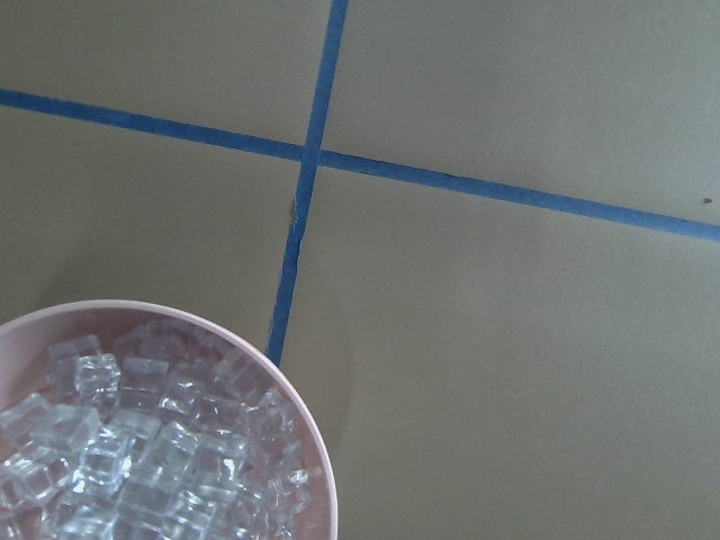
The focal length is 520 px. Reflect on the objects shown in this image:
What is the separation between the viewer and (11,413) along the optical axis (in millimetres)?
277

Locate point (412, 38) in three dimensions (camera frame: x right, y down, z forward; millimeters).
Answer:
(33, -147, 332)

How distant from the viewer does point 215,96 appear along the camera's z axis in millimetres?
327

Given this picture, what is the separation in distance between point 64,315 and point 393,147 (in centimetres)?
20.8

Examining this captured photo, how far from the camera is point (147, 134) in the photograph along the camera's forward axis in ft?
1.066

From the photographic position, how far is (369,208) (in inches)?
13.10

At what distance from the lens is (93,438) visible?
268 mm

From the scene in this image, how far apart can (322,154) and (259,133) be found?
0.042m

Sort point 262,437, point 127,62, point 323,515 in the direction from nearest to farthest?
1. point 323,515
2. point 262,437
3. point 127,62

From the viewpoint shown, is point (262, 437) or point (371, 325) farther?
point (371, 325)

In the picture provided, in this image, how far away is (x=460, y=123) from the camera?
0.335m

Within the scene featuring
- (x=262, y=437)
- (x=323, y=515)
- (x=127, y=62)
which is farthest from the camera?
(x=127, y=62)

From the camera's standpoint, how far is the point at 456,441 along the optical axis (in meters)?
0.338

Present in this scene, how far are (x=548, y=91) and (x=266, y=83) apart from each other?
0.182m

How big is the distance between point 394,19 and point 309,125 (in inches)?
3.41

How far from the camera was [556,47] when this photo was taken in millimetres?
337

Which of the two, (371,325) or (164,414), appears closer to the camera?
(164,414)

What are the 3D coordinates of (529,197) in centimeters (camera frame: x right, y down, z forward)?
(10.9, -4.6, 33.8)

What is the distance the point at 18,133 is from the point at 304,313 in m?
0.209

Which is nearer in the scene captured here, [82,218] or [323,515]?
[323,515]

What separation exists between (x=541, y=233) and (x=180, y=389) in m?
0.239

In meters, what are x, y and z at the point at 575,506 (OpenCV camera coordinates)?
(0.141, 0.158, 0.343)

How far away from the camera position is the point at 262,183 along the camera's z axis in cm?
32.9
